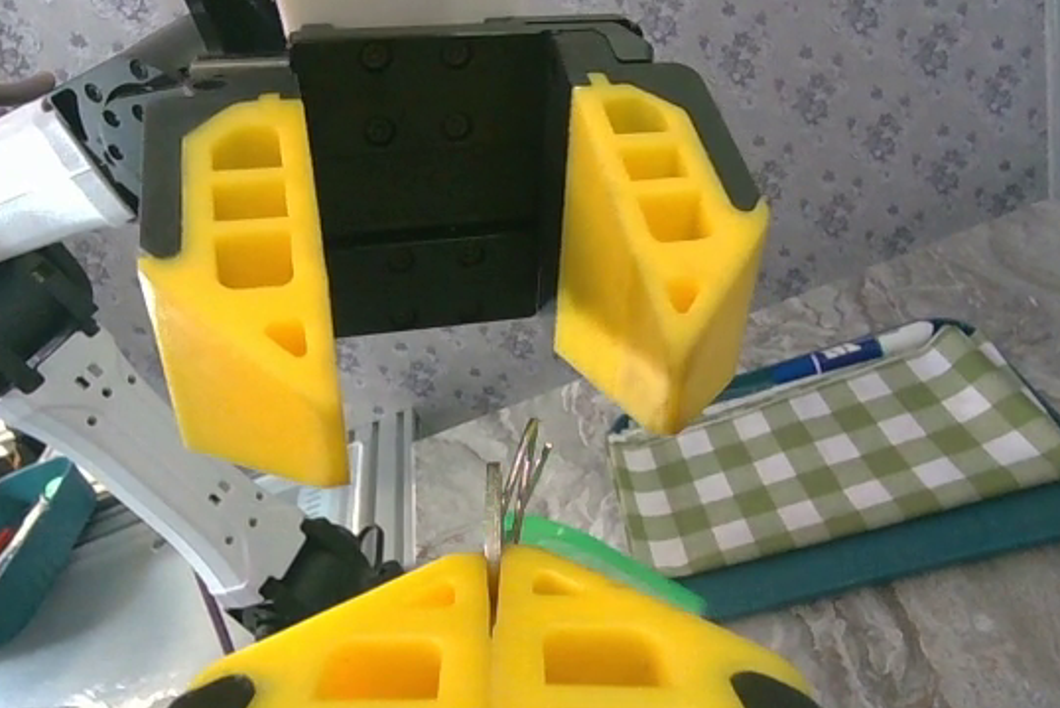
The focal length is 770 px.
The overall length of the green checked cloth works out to 29.9 centimetres.
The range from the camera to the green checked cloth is 55.7 centimetres.
